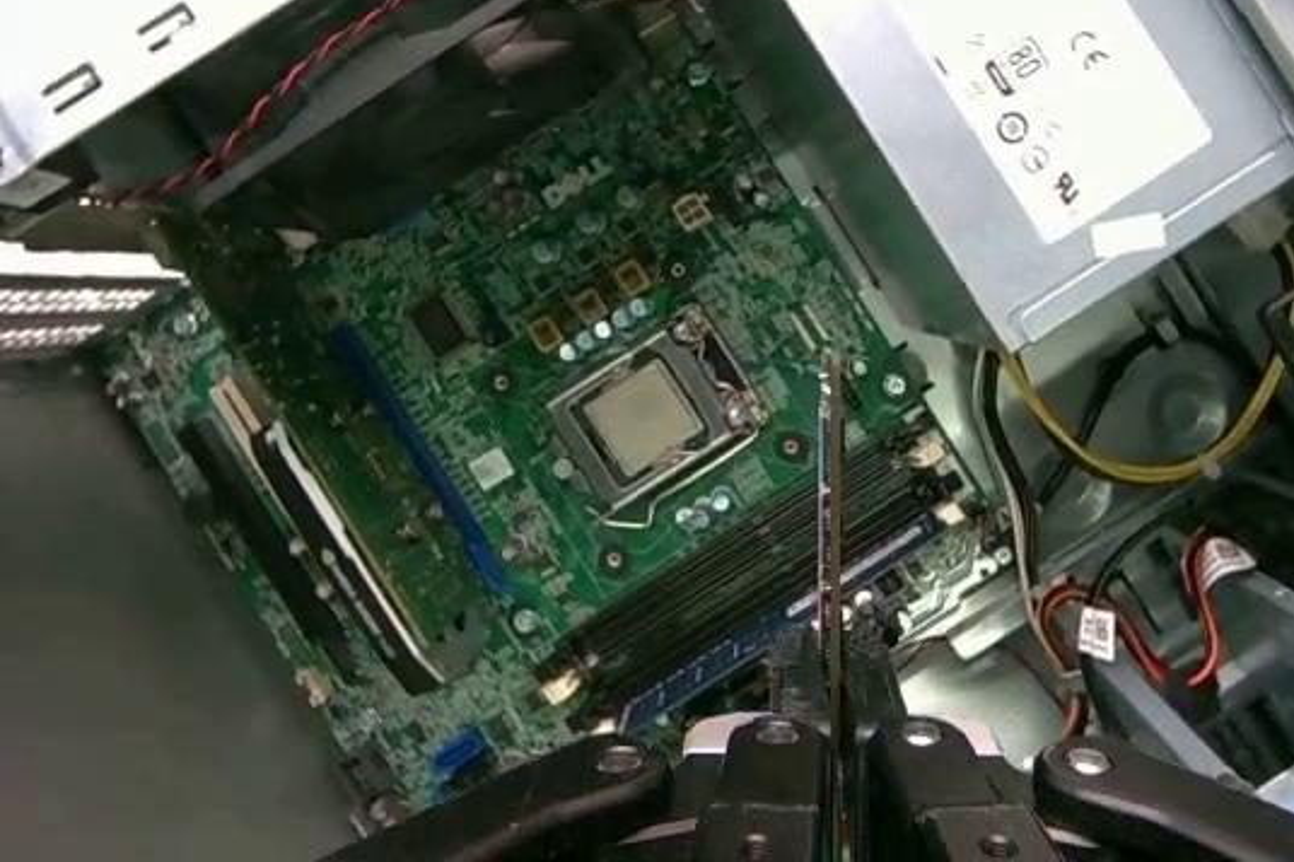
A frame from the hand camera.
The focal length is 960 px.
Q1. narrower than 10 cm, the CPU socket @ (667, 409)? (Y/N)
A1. Y.

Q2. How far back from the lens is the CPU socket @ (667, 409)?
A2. The CPU socket @ (667, 409) sits about 0.337 m away.

